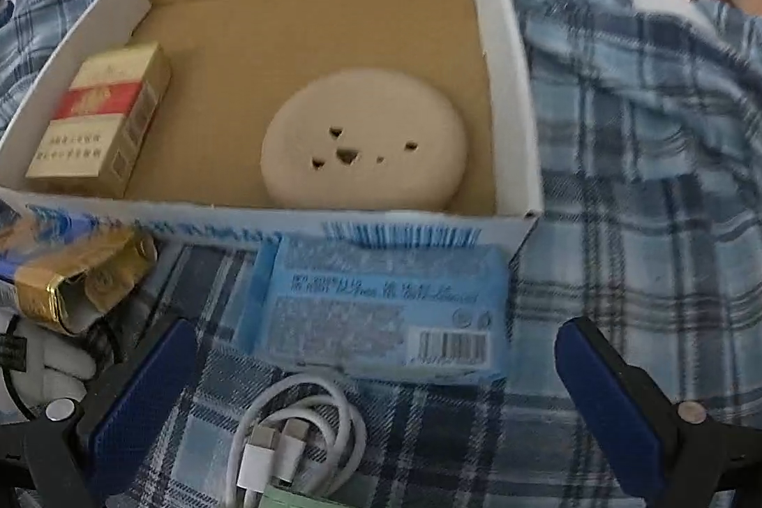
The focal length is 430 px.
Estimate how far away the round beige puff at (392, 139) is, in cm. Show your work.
Actual size: about 7.9 cm
Endpoints: (264, 138), (467, 140)
Apparent size = sqrt((467 - 264)^2 + (140 - 138)^2) = 203 px
Distance = focal length * actual size / apparent size = 430 * 7.9 / 203 = 16.7 cm
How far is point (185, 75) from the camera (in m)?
0.216
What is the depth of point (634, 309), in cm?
13.2
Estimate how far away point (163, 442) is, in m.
0.120
